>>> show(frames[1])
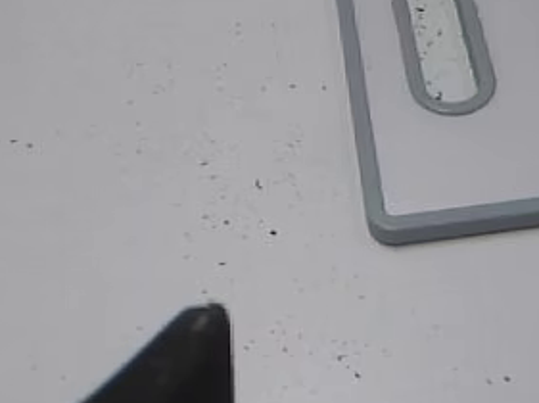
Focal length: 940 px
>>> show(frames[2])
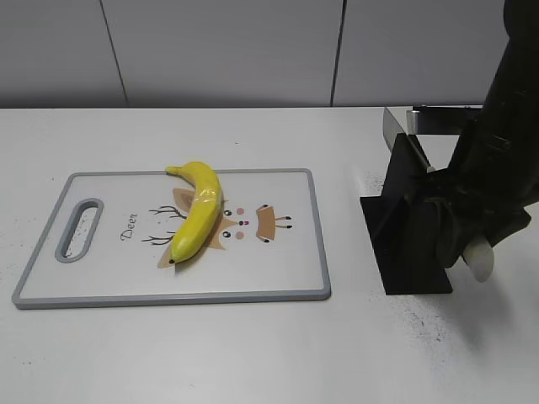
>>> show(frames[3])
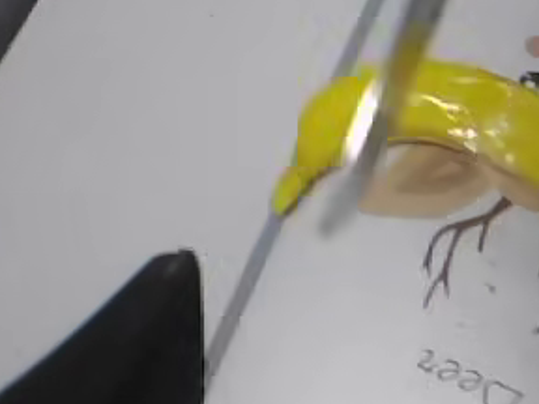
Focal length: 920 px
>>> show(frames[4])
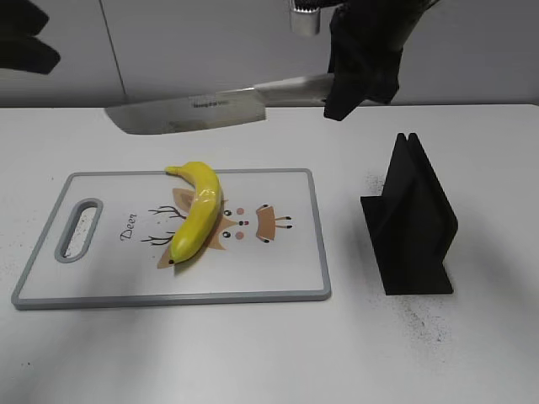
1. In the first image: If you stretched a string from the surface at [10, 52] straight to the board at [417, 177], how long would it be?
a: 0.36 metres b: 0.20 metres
b
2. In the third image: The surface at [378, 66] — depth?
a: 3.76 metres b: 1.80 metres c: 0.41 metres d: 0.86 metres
c
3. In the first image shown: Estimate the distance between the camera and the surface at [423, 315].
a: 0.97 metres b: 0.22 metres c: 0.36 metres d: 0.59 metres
c
